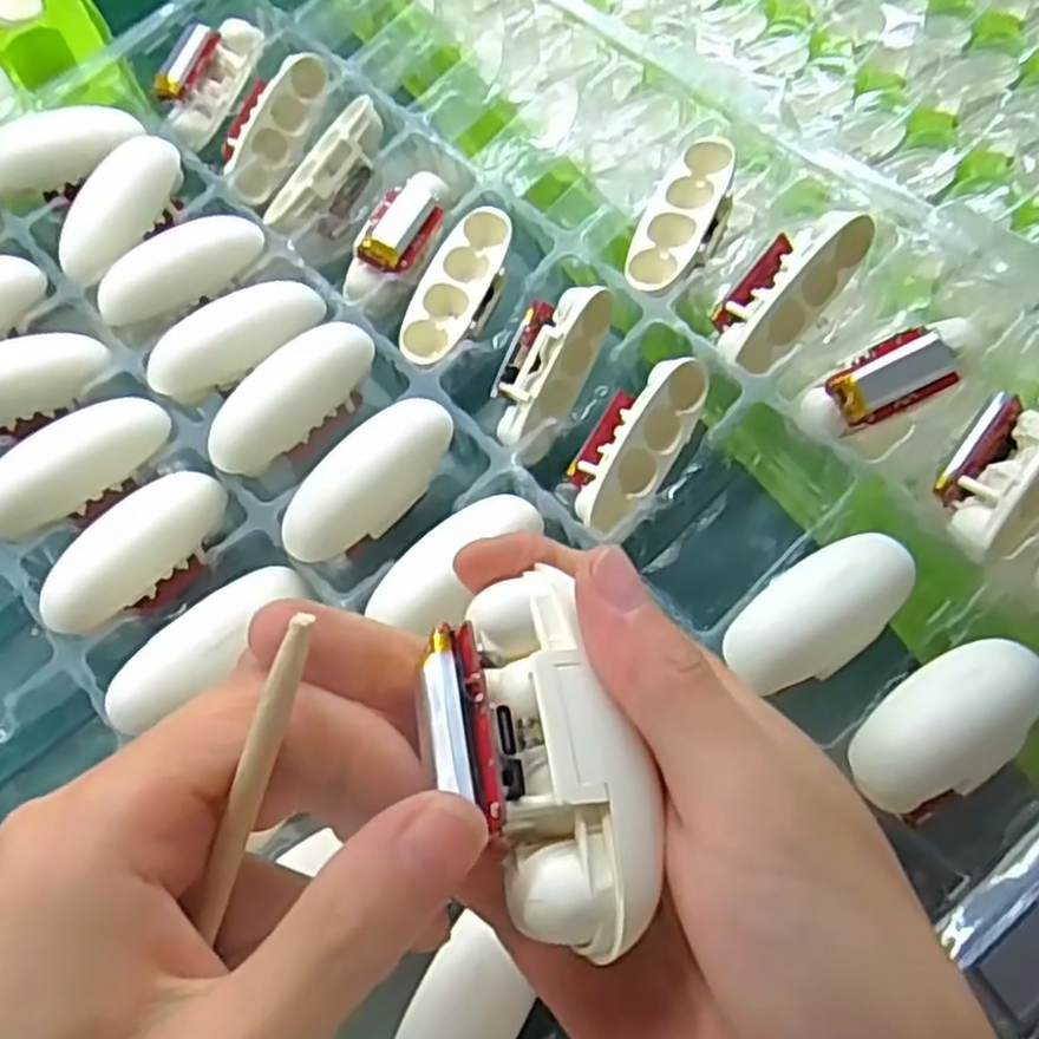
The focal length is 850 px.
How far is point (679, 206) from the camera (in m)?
0.290
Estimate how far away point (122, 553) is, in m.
0.265
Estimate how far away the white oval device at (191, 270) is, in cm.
32.3
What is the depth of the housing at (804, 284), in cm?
28.0
